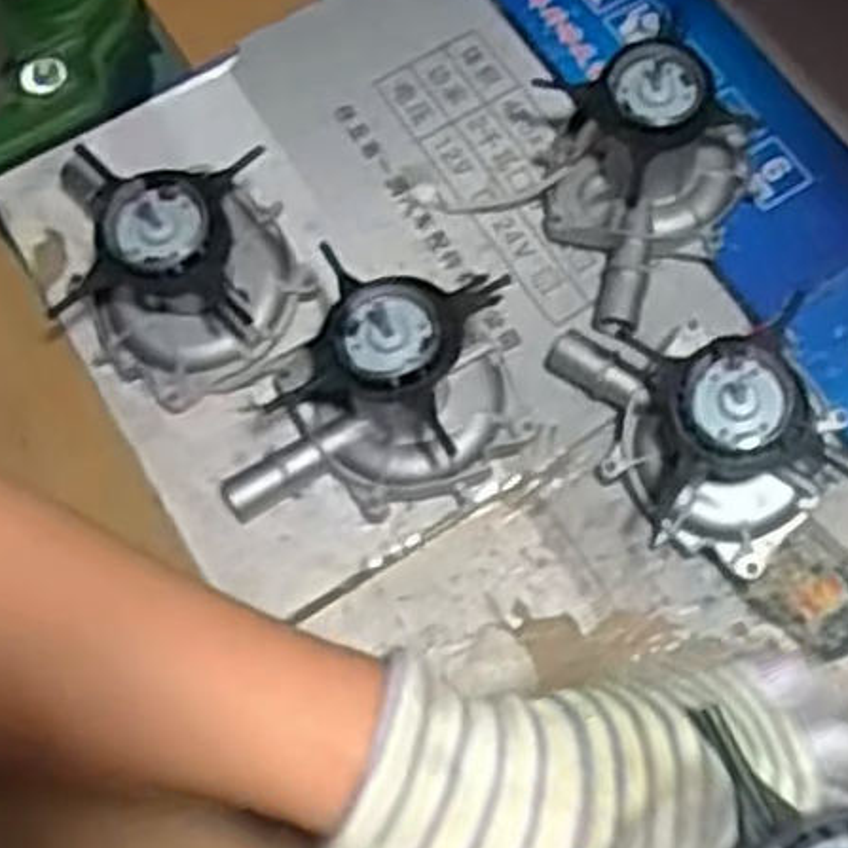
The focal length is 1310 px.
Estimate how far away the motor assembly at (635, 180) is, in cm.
71.4
